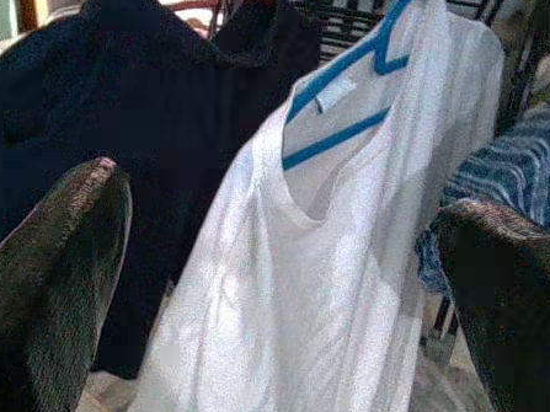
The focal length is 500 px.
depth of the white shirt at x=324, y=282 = 45.9 centimeters
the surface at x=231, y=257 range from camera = 40.2 centimeters
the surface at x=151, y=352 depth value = 47.2 centimeters
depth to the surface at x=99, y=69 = 38.9 centimeters
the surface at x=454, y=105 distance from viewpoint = 49.9 centimeters
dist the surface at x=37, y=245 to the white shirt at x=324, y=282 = 40.4 centimeters
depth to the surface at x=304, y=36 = 53.6 centimeters
